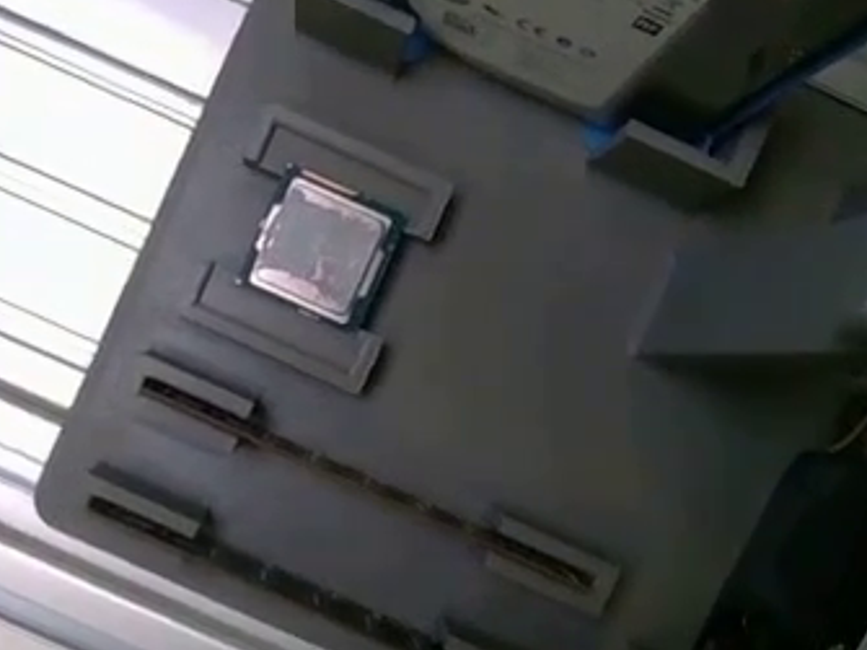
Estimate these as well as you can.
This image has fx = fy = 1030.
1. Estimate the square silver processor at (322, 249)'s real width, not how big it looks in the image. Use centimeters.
3.7 cm
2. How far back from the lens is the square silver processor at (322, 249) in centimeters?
28.4 cm
